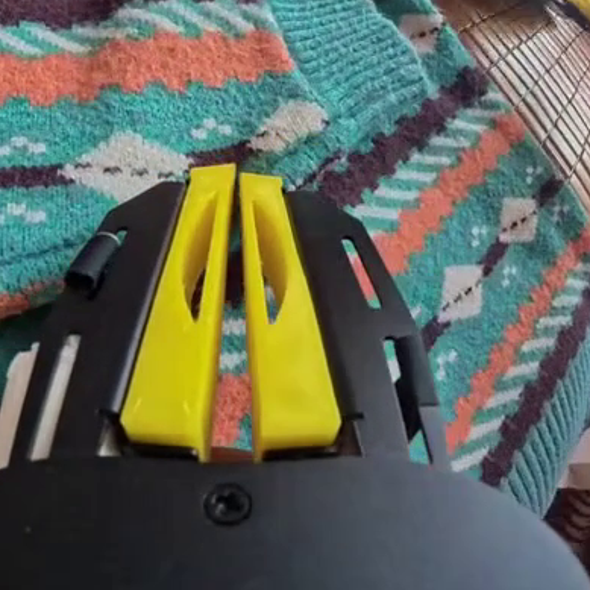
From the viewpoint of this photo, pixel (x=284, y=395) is 2.9 inches away.
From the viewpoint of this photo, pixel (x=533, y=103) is 14.8 inches away.
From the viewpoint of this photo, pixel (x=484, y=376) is 9.6 inches away.
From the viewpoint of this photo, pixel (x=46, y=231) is 5.6 inches away.
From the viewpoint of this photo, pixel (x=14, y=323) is 5.4 inches away.
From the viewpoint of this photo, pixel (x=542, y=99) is 15.3 inches away.
